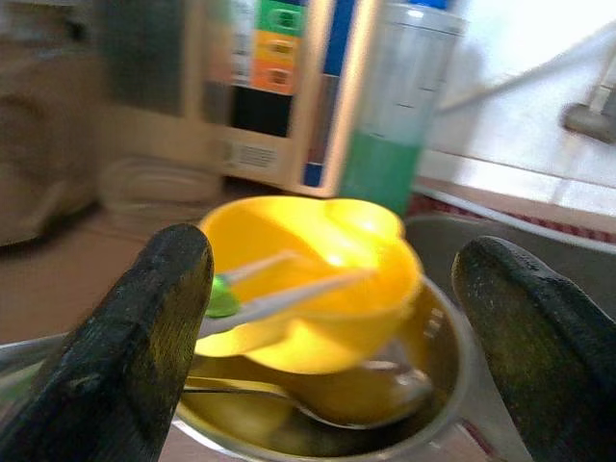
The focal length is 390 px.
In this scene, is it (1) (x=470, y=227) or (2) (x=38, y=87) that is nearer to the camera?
(2) (x=38, y=87)

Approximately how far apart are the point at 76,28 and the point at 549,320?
10.43 inches

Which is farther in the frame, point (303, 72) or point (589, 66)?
point (589, 66)

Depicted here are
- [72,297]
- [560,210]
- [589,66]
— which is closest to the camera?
[72,297]

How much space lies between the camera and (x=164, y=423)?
0.240ft

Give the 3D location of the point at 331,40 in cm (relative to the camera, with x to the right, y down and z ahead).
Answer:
(1.4, -13.3, 27.2)

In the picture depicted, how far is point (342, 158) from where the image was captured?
0.313m

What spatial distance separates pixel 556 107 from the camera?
1.481 feet

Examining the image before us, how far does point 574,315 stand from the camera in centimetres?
6.7

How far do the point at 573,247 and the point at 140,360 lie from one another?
49.2 cm

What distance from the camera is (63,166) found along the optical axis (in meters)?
0.230

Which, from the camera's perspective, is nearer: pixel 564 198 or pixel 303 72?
pixel 303 72

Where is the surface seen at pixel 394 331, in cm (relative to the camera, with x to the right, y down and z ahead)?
(3.7, 4.6, 17.7)

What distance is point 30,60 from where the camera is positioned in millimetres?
193

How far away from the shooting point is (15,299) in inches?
8.02

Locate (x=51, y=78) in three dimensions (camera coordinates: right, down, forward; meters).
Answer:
(-0.138, -0.081, 0.205)

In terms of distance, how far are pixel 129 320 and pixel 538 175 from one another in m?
0.540

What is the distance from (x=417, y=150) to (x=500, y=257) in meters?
0.232

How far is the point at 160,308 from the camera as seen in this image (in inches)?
2.67

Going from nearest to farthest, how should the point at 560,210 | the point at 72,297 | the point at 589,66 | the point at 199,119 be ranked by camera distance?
the point at 72,297
the point at 199,119
the point at 589,66
the point at 560,210

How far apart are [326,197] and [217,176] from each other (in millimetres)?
92

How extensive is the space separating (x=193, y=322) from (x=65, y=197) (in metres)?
0.202

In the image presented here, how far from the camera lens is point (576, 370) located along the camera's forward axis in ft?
0.204
